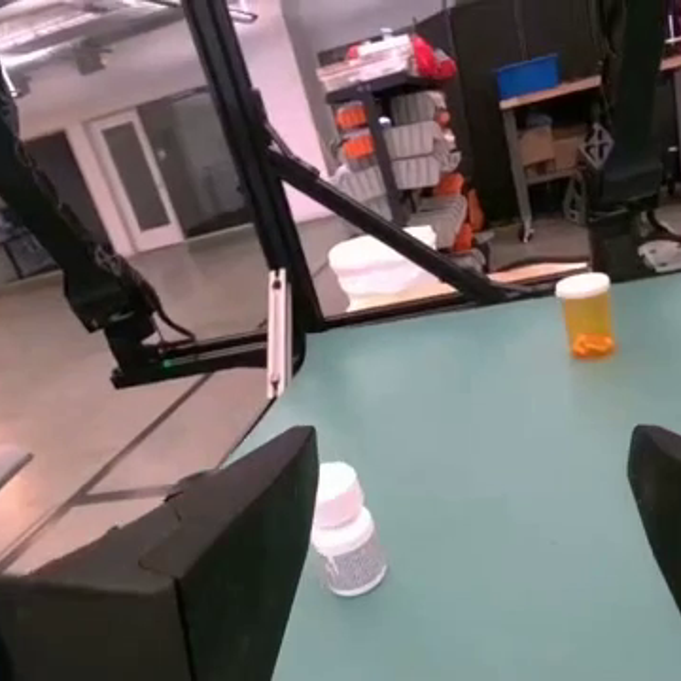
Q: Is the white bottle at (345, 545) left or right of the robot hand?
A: left
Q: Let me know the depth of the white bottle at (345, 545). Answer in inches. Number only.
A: 12.7
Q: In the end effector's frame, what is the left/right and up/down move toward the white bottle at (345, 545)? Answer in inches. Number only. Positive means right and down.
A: -1.9, 6.2
